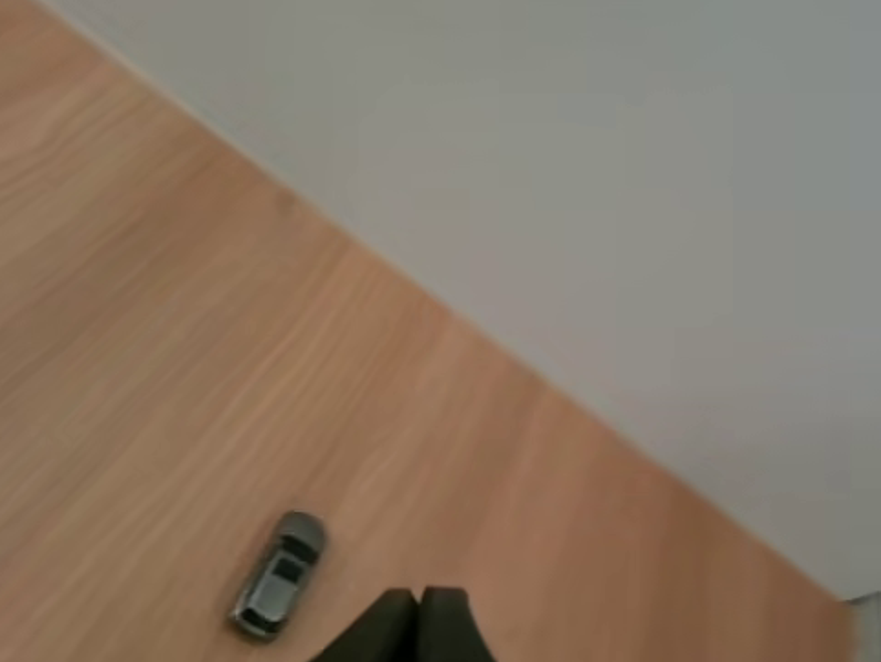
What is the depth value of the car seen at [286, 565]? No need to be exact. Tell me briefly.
The range from the camera to the car seen at [286, 565] is 13 inches.
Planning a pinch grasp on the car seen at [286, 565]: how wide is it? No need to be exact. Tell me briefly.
Side to side, the width of the car seen at [286, 565] is about 1 inch.
